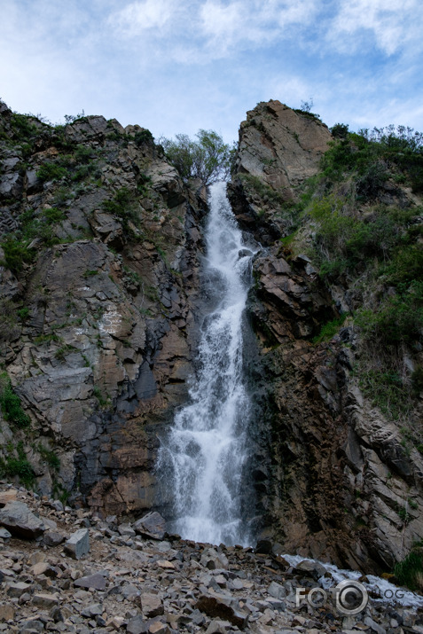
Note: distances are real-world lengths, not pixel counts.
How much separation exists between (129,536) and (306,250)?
14.6m

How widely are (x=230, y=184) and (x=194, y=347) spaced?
1701cm

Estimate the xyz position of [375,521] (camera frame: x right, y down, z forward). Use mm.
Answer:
(4549, 5679, 10812)

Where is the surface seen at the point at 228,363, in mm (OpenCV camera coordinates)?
(830, 2316, 19219)

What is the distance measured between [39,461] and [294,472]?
9.11m

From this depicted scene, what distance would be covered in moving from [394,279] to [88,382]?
40.6 ft

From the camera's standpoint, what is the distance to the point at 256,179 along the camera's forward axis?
97.8 feet

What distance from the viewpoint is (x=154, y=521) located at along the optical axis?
1234cm

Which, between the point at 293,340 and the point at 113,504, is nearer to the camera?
the point at 113,504

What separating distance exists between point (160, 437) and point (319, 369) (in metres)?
6.95

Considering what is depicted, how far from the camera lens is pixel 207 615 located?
6.84 m

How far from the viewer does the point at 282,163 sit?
31125mm

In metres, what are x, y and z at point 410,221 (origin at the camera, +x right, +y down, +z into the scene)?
(8.64, -4.16, 16.95)

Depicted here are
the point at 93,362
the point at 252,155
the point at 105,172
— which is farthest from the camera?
the point at 252,155

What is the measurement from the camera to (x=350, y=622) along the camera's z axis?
27.1 feet

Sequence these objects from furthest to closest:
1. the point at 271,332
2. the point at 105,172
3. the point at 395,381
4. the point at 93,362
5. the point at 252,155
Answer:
1. the point at 252,155
2. the point at 105,172
3. the point at 271,332
4. the point at 93,362
5. the point at 395,381

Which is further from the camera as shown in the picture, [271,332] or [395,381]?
[271,332]

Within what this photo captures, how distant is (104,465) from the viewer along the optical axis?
13953 mm

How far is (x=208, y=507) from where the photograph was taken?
14.5m

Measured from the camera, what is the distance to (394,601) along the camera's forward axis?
9.24 metres

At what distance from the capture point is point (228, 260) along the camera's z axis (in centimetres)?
2691

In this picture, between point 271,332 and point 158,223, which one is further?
point 158,223

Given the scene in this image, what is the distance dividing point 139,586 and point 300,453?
8.55 metres
